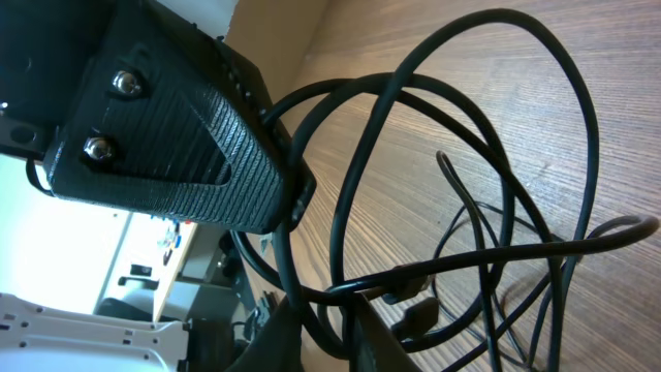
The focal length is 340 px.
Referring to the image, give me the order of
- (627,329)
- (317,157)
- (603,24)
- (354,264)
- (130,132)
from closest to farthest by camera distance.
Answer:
1. (130,132)
2. (627,329)
3. (603,24)
4. (354,264)
5. (317,157)

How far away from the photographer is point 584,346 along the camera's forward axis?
0.707 ft

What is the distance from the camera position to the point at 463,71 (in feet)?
1.254

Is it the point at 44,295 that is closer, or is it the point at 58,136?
the point at 58,136

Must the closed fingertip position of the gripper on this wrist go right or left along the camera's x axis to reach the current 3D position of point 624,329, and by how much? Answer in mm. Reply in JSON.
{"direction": "right", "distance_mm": 181}

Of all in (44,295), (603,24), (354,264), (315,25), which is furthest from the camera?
(44,295)

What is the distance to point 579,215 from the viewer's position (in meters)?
0.237

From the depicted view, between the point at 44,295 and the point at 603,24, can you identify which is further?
the point at 44,295

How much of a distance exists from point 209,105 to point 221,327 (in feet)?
1.482

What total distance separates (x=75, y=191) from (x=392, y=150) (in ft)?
1.282

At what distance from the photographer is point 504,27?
1.147ft

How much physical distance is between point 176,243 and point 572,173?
2538 millimetres

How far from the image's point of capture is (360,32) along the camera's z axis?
636 millimetres

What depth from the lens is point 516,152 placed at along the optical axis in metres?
0.295

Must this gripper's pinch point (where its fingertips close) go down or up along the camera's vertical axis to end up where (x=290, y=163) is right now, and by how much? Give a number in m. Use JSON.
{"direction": "up", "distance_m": 0.040}

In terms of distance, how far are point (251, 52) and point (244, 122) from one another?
0.839 meters

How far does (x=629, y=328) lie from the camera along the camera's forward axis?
0.657ft

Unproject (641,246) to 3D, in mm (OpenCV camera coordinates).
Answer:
(196, 38, 207)

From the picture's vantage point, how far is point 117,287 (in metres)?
2.683

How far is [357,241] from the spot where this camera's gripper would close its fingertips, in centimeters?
36.0

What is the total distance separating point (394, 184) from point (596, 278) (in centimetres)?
23.2

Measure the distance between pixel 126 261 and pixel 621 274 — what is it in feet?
10.190

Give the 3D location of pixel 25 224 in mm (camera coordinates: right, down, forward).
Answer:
(-2123, 278, 2332)

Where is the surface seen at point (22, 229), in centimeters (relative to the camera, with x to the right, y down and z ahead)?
(-214.3, 31.4, 233.0)

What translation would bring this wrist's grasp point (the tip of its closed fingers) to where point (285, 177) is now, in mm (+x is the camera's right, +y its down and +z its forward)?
(-9, -37, -21)

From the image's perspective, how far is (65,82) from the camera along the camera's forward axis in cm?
9.2

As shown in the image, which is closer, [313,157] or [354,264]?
[354,264]
